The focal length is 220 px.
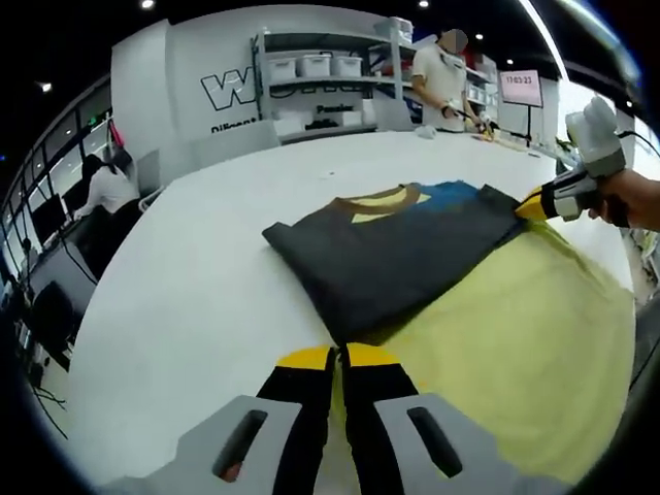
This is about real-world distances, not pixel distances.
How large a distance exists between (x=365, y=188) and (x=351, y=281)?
0.237 m

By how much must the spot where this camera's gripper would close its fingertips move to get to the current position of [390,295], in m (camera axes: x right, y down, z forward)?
(0.039, -0.019, 0.014)

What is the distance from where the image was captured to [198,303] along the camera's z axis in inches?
6.53

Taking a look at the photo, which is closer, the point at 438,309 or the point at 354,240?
the point at 438,309

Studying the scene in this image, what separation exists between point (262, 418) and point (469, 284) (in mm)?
172

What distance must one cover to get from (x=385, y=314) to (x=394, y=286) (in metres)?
0.029

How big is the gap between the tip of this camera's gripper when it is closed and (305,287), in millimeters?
39

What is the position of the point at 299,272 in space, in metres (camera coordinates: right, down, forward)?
(-0.026, 0.019, 0.159)

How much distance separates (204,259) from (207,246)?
1.07 inches

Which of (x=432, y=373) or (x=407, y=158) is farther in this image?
(x=407, y=158)

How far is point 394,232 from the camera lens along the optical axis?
22.3cm

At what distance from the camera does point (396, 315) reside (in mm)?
127

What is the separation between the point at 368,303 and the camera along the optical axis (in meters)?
0.130

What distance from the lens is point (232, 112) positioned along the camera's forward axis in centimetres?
192.8

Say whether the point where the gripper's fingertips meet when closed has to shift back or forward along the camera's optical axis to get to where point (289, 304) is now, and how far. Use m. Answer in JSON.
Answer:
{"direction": "forward", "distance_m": 0.038}

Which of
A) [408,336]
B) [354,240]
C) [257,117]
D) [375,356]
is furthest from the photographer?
[257,117]

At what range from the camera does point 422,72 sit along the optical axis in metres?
1.060

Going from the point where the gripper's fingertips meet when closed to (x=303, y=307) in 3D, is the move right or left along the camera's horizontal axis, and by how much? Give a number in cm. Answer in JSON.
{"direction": "left", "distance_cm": 2.1}

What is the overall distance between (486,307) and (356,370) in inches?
4.67

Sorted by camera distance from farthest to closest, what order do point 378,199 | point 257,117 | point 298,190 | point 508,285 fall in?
point 257,117, point 298,190, point 378,199, point 508,285

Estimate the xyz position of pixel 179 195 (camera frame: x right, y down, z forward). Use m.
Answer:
(-0.425, -0.142, 0.480)

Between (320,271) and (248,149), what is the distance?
990 mm

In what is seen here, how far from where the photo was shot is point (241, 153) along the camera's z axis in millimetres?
908

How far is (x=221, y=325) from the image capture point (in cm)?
14.7

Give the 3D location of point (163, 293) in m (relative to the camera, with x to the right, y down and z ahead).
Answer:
(-0.183, 0.049, 0.177)

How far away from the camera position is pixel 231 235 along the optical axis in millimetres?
260

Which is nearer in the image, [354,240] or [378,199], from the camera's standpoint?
[354,240]
